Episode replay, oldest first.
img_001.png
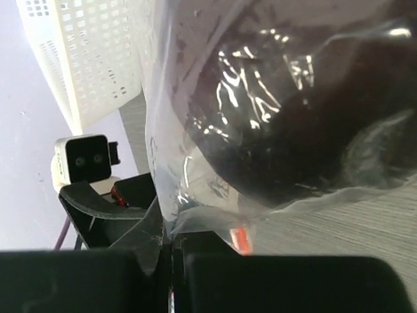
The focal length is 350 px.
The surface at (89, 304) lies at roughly 3 centimeters from the camera.
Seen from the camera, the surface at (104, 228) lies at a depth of 23 centimeters.
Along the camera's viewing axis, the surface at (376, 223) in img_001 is 20 centimeters out.
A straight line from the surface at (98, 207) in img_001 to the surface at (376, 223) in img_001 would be 17 centimeters long.
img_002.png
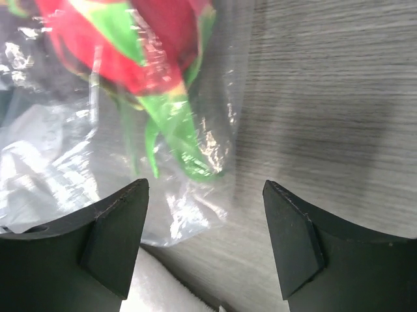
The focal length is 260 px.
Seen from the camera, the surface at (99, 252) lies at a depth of 9 centimeters.
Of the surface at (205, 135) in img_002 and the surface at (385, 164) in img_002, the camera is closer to the surface at (385, 164) in img_002.
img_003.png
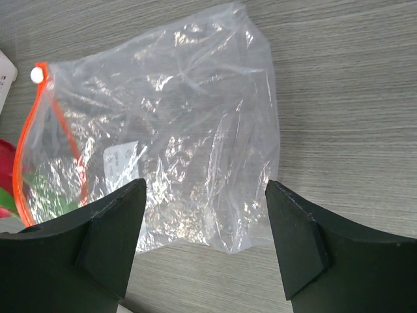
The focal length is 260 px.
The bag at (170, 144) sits 28 centimeters from the camera.
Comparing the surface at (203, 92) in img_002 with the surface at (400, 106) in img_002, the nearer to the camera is the surface at (400, 106) in img_002.
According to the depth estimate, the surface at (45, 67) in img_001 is 54 centimeters from the camera.
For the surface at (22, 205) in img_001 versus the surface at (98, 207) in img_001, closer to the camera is the surface at (98, 207) in img_001.
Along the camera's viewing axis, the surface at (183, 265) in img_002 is 24 centimeters out.
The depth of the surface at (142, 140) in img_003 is 29 centimeters.
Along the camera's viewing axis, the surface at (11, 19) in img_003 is 41 centimeters out.
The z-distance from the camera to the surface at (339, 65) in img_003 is 22 centimeters.
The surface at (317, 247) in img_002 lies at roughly 8 centimeters from the camera.
